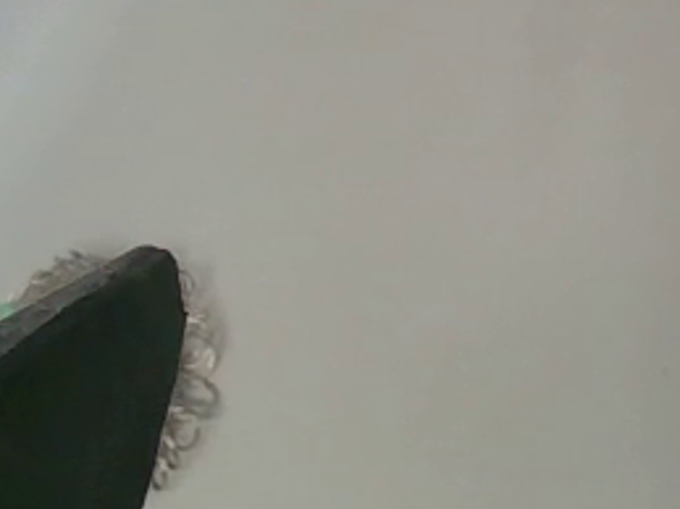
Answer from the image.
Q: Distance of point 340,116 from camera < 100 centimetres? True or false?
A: True
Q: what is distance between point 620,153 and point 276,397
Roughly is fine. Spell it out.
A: Nineteen centimetres
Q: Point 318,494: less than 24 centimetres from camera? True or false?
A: False
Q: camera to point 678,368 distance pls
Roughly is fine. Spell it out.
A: Forty-four centimetres
